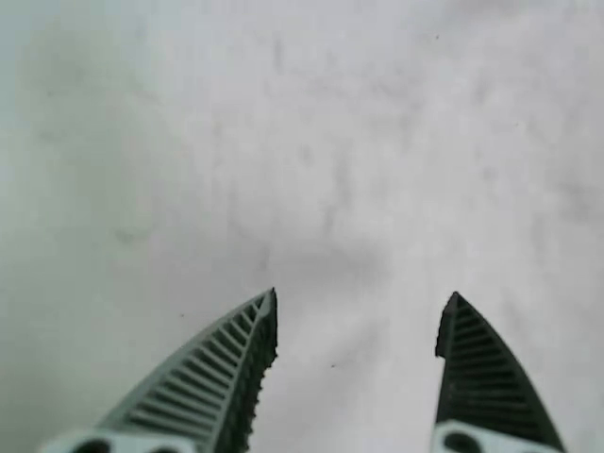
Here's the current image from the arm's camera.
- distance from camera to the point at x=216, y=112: 13.8 centimeters
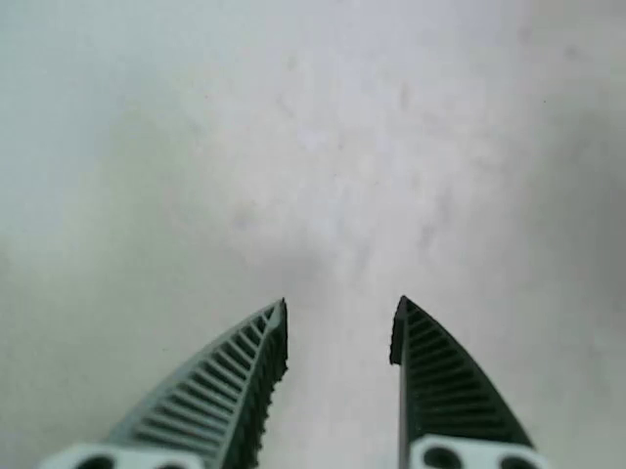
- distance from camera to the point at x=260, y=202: 16.7 centimeters
